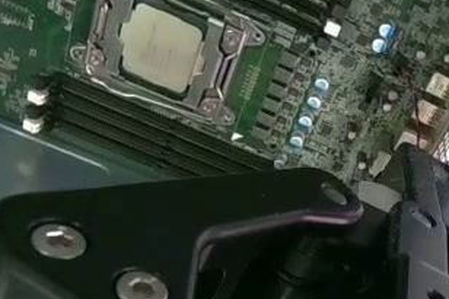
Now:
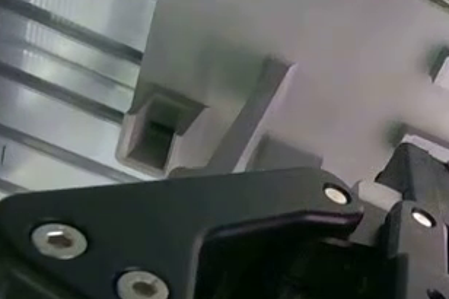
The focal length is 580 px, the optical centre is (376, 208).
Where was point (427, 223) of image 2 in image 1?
moved
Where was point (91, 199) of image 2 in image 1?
on the gripper
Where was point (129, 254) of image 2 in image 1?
on the gripper
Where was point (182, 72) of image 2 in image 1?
out of view
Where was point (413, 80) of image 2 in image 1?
out of view
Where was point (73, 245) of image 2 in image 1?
on the gripper
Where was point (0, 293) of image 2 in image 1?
on the gripper
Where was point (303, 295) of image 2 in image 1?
on the gripper
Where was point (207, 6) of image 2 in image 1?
out of view
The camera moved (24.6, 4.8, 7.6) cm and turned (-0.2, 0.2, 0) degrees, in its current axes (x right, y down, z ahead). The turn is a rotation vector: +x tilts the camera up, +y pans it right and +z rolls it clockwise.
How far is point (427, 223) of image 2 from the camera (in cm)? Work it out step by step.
Same point in image 1: it moved, so can't triangulate
Depth by eye ~ 12.7 cm
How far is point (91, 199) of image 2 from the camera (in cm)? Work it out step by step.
Same point in image 1: it moves with the camera, so can't triangulate
Depth by eye ~ 8.3 cm
